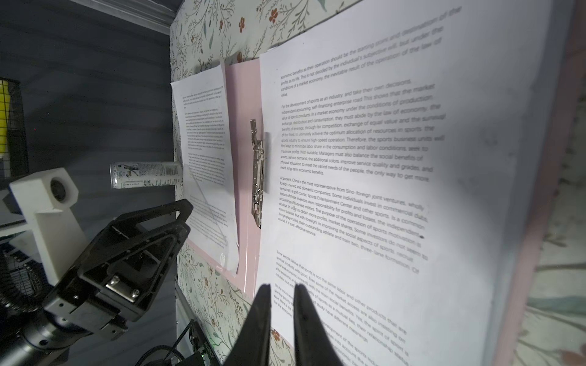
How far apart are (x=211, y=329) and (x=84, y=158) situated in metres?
0.50

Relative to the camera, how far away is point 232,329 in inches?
14.15

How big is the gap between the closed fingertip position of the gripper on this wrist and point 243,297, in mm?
269

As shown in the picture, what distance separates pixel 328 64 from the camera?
0.566 ft

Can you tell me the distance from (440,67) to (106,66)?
707 millimetres

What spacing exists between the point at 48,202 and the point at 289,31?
0.26 m

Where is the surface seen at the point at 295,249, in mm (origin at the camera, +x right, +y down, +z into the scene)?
(13, 70, 216)

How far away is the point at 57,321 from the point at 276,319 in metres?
0.21

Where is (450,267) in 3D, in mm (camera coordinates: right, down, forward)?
(97, 48, 118)

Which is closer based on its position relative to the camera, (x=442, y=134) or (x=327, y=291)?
(x=442, y=134)

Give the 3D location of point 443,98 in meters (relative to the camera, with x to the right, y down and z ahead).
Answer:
(0.091, -0.042, 0.116)

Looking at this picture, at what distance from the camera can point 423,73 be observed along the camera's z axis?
0.402 feet

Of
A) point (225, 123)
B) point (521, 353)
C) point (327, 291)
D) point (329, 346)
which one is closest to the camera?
point (329, 346)

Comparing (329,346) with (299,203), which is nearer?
(329,346)

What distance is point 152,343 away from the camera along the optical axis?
2.181 feet

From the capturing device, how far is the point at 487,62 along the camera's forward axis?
0.335ft

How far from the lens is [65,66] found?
478 mm

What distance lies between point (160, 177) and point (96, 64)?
31.2cm

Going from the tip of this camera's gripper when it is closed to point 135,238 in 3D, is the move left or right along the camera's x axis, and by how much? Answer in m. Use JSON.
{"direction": "left", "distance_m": 0.128}

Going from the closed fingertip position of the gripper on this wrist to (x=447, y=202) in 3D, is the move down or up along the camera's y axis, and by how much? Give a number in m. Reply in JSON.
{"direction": "up", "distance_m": 0.038}

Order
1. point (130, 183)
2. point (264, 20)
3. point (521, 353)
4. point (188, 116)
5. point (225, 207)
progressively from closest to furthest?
point (521, 353)
point (264, 20)
point (225, 207)
point (188, 116)
point (130, 183)

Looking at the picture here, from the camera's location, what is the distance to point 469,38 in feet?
0.35

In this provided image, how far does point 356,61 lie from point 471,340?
17.8cm

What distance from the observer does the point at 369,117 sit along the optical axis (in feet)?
0.49

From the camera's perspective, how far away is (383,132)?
14.2 cm

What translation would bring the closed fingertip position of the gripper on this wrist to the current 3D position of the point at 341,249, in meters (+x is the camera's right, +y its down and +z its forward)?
(0.050, 0.006, 0.078)

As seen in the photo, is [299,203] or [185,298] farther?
[185,298]
